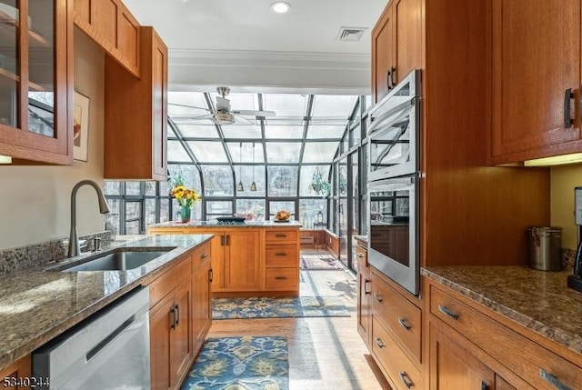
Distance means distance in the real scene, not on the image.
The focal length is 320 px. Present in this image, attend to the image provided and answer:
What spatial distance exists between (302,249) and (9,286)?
672cm

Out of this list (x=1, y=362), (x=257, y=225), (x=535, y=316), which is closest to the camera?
(x=1, y=362)

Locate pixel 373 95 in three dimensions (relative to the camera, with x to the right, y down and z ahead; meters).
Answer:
(0.62, -0.75, 2.40)

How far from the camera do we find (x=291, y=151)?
7.54 meters

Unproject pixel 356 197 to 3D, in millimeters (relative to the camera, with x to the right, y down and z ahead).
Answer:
(1085, 46, 5316)

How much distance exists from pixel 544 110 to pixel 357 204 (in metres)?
3.93

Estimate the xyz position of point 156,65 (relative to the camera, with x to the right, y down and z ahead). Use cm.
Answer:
(-102, -99, 243)

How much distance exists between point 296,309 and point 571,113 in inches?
121

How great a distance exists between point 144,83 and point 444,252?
2270 millimetres

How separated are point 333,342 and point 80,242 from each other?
2102 mm

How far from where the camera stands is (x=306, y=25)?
283cm

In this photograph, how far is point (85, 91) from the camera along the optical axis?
2125 millimetres

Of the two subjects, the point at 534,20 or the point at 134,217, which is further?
the point at 134,217

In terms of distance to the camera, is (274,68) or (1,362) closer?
(1,362)

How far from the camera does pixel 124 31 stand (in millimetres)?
2078

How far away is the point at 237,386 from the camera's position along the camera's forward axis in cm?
213

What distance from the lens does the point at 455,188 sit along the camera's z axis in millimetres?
1581

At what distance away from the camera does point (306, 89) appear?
3.62 m

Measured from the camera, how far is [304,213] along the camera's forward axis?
7.99m

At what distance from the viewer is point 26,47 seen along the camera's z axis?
1.14 meters

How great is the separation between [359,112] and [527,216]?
4.09m

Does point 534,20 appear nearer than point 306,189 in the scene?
Yes

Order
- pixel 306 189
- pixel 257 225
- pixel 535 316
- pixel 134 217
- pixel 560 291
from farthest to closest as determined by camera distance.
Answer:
1. pixel 306 189
2. pixel 134 217
3. pixel 257 225
4. pixel 560 291
5. pixel 535 316
